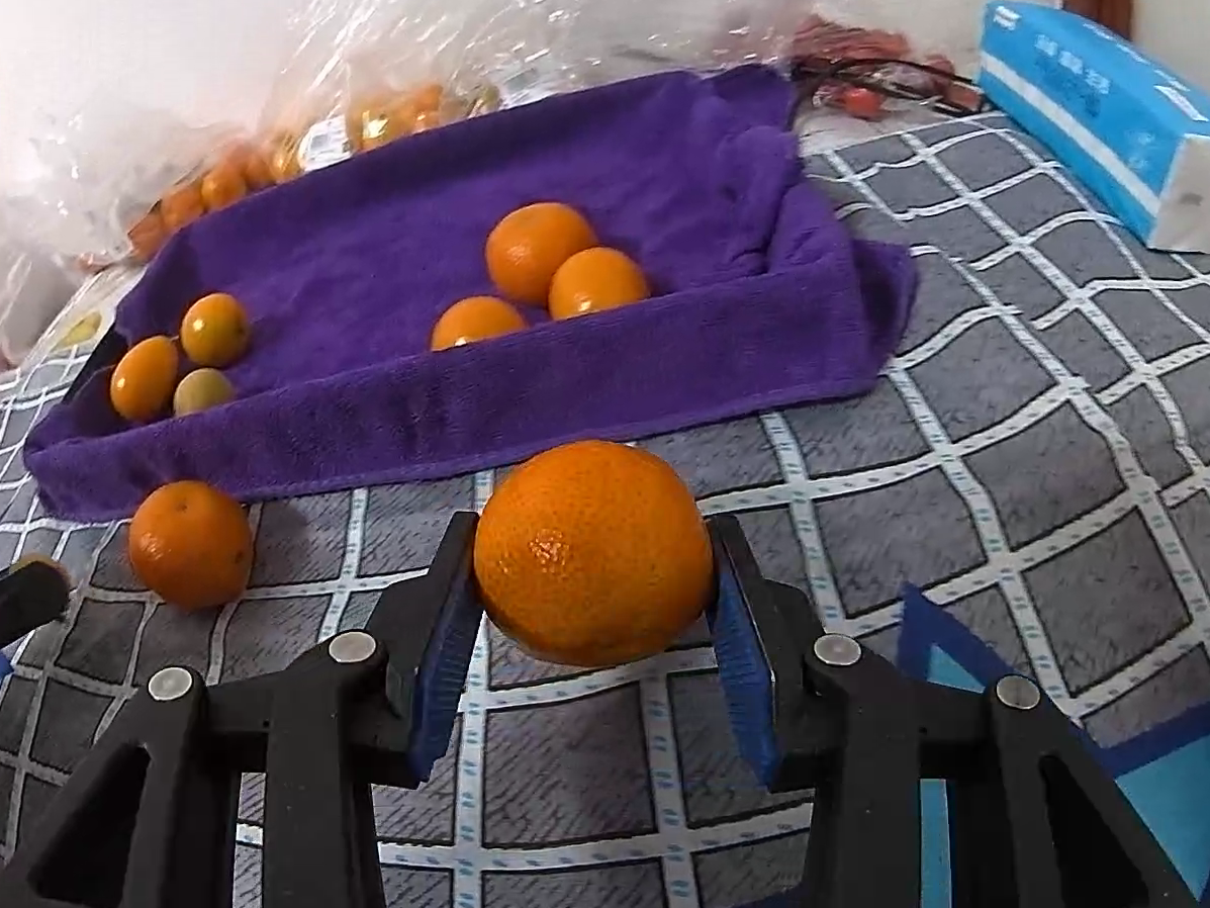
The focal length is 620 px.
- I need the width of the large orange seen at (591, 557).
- 3.9 cm
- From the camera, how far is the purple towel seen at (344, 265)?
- 29.4 cm
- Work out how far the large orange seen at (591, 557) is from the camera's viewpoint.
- 9.4 cm
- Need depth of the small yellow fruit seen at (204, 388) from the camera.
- 20.7 cm
